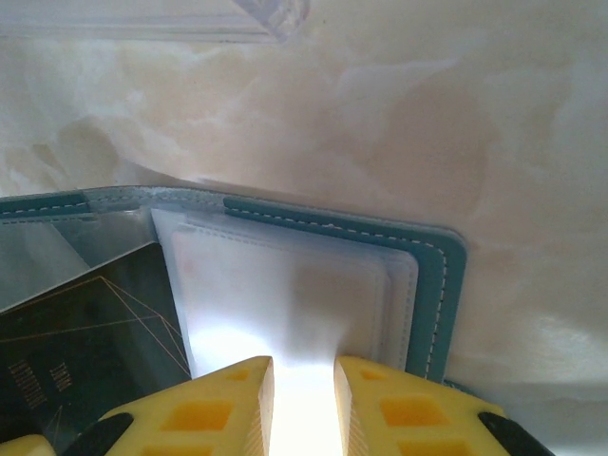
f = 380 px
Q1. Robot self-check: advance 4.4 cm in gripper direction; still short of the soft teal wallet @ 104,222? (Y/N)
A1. N

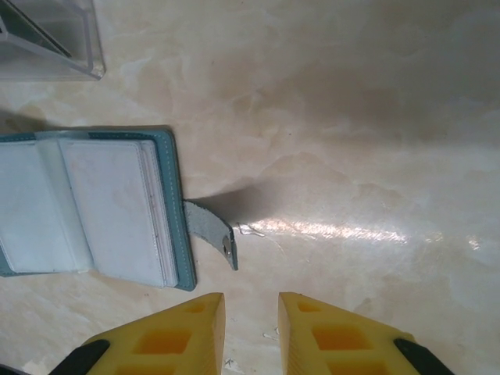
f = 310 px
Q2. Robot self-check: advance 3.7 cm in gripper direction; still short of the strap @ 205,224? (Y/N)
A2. Y

